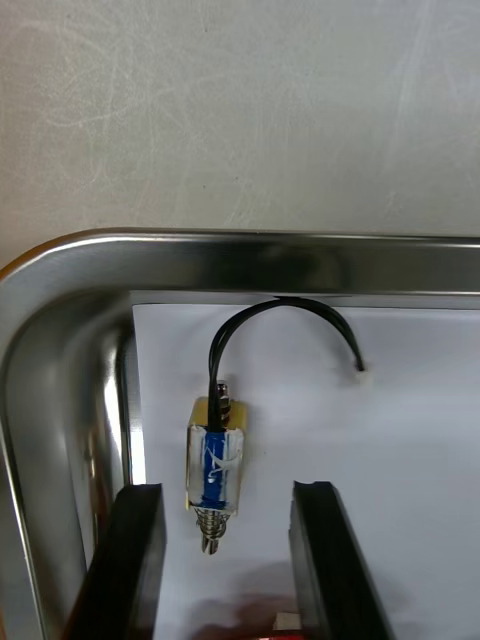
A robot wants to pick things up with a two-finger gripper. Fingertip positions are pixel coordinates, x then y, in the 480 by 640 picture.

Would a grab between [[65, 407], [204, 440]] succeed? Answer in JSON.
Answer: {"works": false, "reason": "finger_hits_object"}

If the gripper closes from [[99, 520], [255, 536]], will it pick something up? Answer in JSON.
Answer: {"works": false, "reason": "slips"}

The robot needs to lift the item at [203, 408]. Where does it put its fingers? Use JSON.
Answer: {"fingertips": [[149, 450], [278, 458]]}

